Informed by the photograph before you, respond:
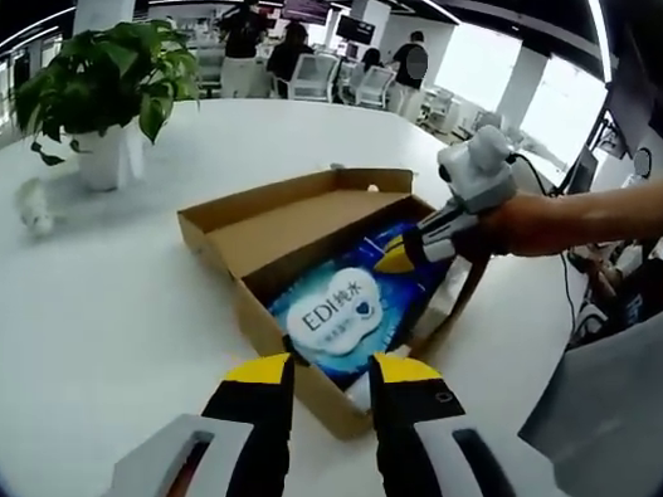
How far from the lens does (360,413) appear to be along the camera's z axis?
15.8 centimetres

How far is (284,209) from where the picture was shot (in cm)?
39.4

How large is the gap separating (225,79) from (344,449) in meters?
3.055

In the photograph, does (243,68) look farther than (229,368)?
Yes

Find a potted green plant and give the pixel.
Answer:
(106, 84)

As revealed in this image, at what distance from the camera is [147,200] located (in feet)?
1.193

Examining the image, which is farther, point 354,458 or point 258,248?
point 258,248

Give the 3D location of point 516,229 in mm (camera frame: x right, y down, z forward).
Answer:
(189, -18, 224)

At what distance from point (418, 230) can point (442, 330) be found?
134mm

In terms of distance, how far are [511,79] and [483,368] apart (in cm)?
553.8

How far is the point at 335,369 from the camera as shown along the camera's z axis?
230 mm

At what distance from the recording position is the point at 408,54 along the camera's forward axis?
2.680 metres

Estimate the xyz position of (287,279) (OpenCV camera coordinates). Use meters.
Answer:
(-0.045, 0.032, 0.269)

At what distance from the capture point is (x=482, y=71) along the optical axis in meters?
3.782

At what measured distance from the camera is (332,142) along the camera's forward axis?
69.4cm

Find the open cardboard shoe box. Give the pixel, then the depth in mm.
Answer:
[252,230], 324 mm

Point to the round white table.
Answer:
[84,303]

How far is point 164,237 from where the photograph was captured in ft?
1.062

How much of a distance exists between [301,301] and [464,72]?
19.550 feet

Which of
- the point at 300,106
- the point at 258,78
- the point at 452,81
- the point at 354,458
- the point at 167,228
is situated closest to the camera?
the point at 354,458
